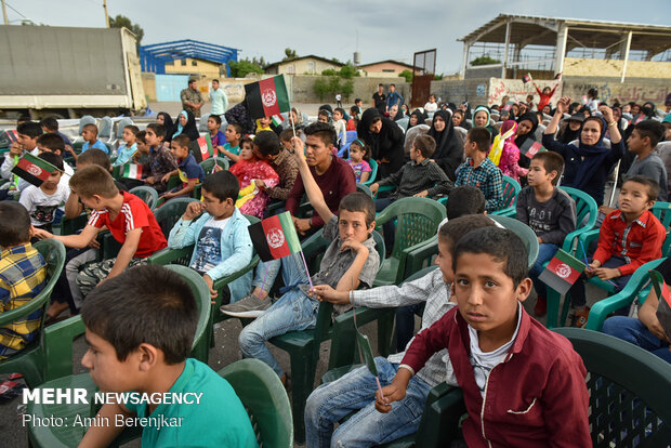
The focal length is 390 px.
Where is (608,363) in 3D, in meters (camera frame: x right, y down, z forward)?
(0.96, 0.49, 1.38)

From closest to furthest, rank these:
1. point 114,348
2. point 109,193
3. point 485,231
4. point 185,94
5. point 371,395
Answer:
1. point 114,348
2. point 485,231
3. point 371,395
4. point 109,193
5. point 185,94

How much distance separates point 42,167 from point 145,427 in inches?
135

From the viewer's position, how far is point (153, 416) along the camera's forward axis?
1165 mm

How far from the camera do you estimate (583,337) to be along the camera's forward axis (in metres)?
1.45

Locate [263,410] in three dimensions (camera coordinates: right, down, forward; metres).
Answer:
(-0.22, 0.57, 1.21)

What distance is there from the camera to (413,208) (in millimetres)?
3369

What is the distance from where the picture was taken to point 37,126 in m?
5.32

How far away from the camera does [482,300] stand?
1298 millimetres

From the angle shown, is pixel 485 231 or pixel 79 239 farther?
pixel 79 239

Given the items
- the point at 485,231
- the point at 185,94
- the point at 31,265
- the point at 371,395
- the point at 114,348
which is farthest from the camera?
the point at 185,94

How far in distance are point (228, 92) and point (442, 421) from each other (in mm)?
32473

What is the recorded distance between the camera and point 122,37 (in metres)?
18.1

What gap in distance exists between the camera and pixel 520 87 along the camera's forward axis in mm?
23953

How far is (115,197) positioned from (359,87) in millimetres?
33619

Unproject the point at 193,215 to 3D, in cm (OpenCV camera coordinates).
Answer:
(-111, -6, 306)

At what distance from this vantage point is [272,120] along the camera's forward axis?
7.96m

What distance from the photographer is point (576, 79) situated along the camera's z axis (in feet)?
84.8

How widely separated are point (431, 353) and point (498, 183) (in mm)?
2779

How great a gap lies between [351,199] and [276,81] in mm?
1365

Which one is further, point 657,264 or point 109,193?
point 109,193

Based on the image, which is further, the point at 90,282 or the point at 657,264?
the point at 90,282

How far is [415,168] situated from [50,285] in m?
3.63
